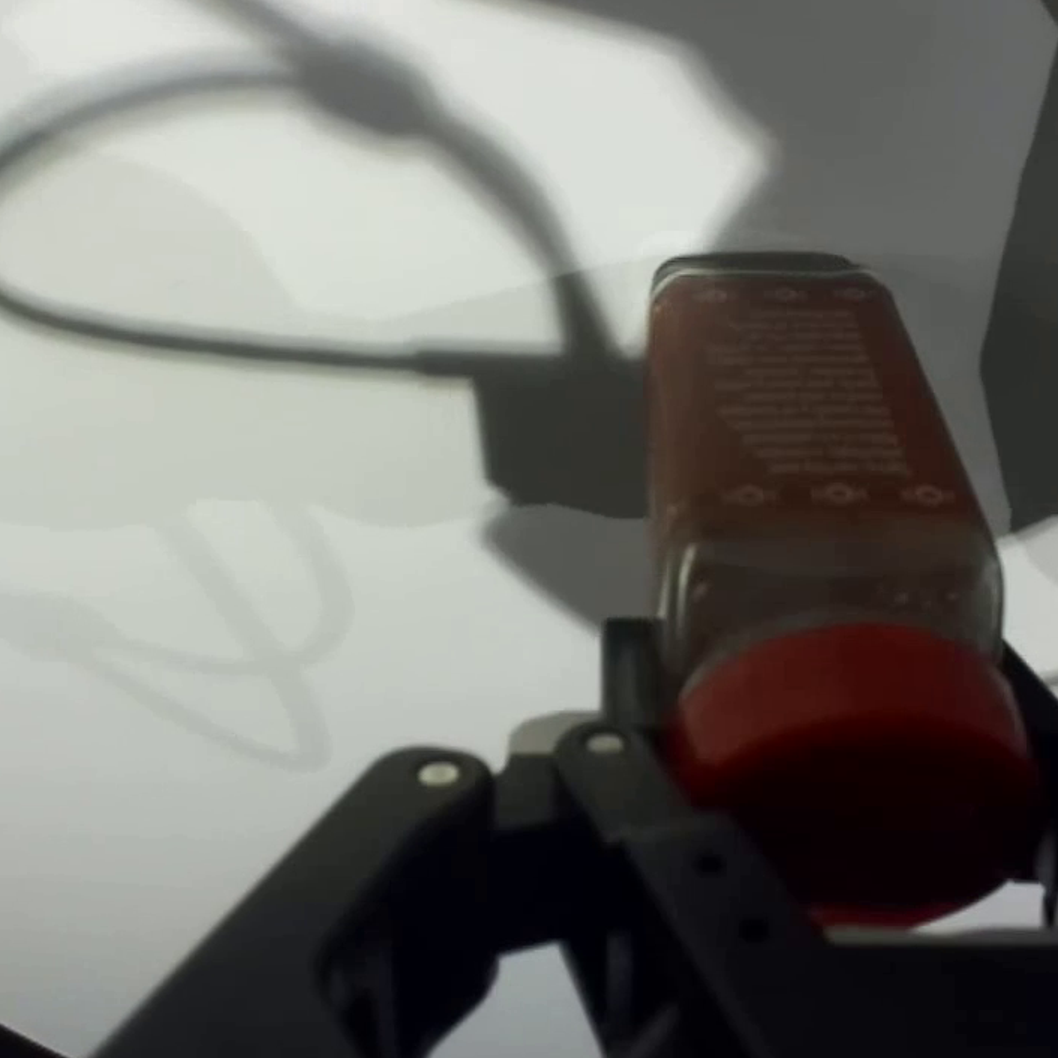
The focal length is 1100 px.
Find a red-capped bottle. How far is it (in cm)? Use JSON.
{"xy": [844, 727], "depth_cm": 12.3}
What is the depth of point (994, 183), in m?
0.189
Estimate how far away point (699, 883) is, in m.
0.093
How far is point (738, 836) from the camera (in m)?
0.101
